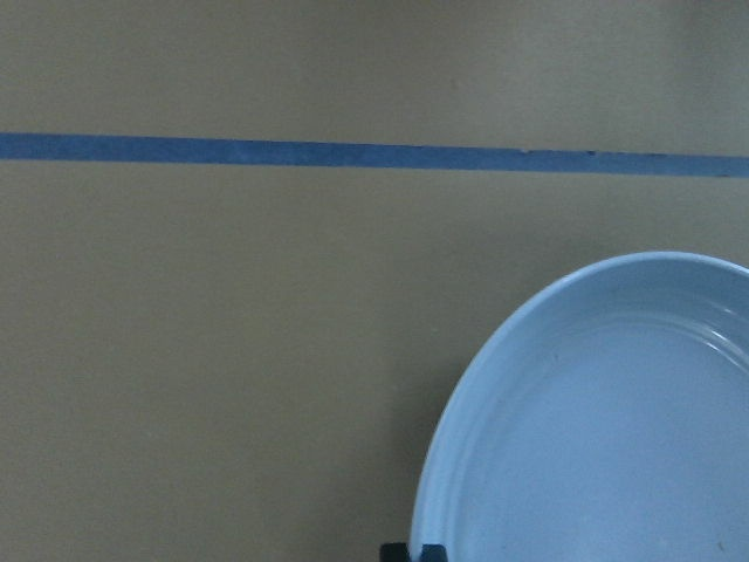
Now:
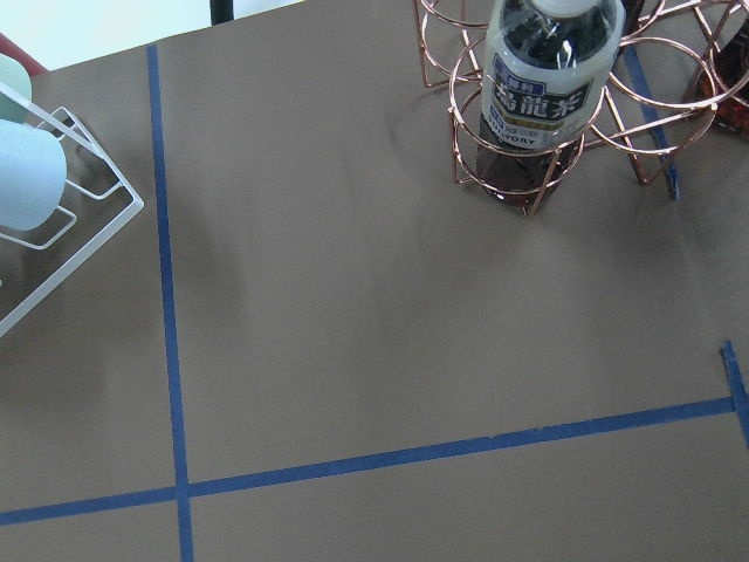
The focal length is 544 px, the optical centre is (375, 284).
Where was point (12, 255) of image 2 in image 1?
out of view
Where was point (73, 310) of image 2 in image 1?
out of view
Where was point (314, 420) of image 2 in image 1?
[208, 61]
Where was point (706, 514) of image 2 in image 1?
out of view
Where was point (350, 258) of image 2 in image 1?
out of view
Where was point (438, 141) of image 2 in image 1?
out of view
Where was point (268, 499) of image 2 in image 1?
[83, 187]
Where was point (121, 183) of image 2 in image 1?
out of view
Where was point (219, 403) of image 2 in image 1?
out of view
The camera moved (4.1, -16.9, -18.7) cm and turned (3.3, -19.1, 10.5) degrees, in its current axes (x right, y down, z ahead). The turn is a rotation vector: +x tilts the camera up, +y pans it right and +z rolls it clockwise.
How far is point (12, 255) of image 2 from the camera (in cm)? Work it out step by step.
Same point in image 1: out of view, so can't triangulate
Estimated depth ≈ 48.3 cm
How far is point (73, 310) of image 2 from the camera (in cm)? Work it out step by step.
Same point in image 1: out of view, so can't triangulate
Estimated depth ≈ 46.7 cm
